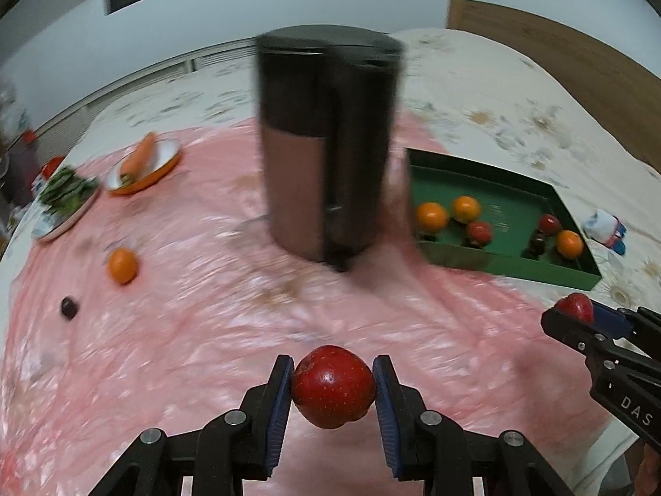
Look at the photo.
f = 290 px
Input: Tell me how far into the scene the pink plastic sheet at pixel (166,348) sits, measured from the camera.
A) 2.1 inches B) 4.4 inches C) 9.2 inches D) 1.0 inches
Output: C)
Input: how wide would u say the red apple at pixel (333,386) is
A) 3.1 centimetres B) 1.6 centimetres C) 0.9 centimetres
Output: A)
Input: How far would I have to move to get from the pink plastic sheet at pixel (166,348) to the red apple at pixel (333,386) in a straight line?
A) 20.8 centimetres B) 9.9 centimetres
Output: A)
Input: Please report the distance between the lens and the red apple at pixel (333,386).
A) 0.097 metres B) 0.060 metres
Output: A)
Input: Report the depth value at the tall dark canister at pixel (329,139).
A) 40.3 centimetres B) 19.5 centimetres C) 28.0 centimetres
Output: B)
